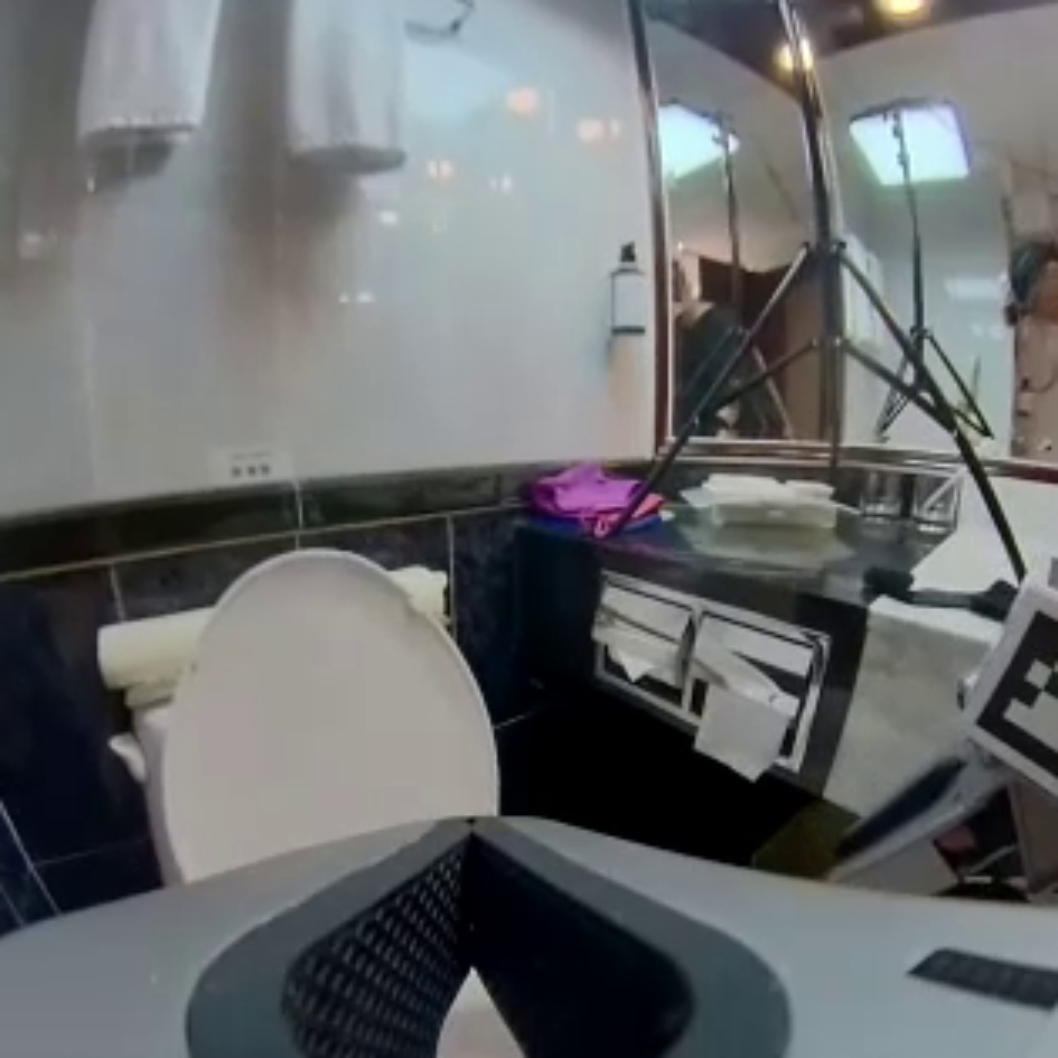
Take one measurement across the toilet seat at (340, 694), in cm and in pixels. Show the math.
Physical size ≈ 30.3 cm
Edge pixels: (169, 732), (465, 668)
Size in pixels = √((465 − 169)² + (732 − 668)²) = 303 px
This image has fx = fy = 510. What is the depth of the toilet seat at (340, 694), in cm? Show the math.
Distance from the camera = focal length × physical size ÷ size in pixels = 510 × 30.3 ÷ 303 = 51.0 cm
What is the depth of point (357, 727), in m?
0.50
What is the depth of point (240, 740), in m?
0.44
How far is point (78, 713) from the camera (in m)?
0.54
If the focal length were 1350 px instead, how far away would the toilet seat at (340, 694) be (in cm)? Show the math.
Distance from the camera = focal length × physical size ÷ size in pixels = 1350 × 30.3 ÷ 303 = 135.0 cm
